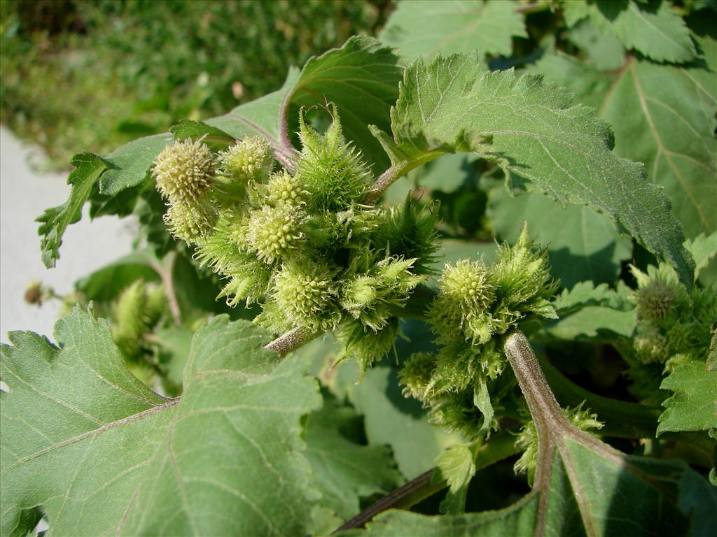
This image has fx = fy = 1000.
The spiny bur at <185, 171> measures 1cm across.
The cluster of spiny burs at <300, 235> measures 4cm across.
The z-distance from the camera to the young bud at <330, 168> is 19cm.
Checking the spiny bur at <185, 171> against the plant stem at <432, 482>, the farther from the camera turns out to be the plant stem.
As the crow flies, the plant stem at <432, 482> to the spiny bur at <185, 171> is 8cm.
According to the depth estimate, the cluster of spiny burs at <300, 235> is 18cm from the camera.
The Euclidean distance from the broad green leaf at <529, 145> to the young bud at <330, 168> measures 4cm.
